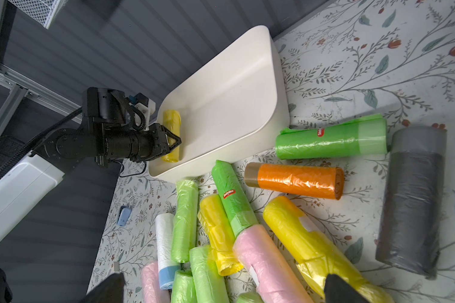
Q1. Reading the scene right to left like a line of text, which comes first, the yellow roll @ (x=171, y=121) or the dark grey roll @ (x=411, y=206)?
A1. the dark grey roll

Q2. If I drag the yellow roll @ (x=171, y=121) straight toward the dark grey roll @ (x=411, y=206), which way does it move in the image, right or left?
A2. right

